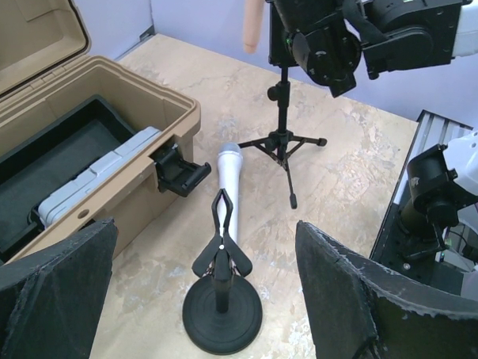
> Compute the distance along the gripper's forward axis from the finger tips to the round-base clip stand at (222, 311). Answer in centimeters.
Roughly 8.2 centimeters.
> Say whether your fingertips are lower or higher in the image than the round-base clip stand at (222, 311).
Higher.
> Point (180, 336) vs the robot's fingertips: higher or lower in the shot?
Lower.
